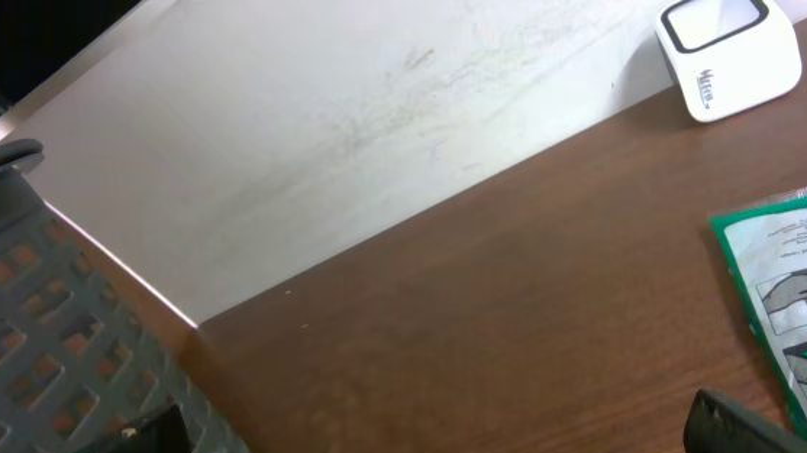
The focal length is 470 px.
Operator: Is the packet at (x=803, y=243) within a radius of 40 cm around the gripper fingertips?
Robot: Yes.
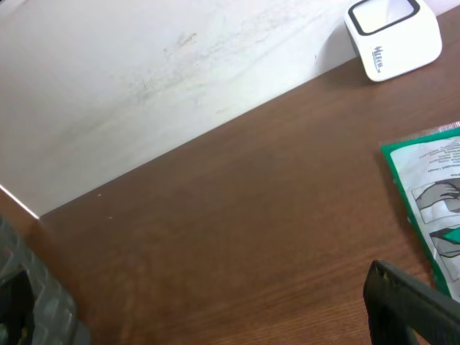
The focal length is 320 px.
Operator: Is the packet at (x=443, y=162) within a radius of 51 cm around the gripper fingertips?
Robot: Yes.
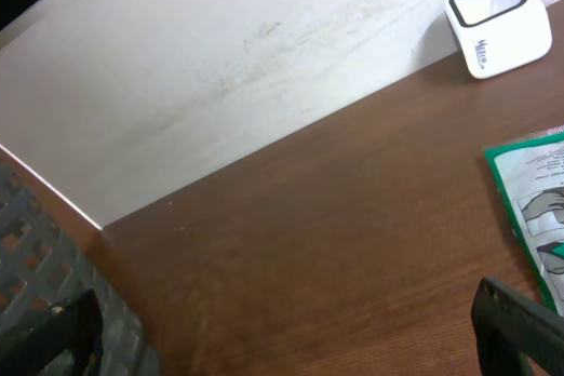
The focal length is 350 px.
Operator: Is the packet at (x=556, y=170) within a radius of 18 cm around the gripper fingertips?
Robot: No.
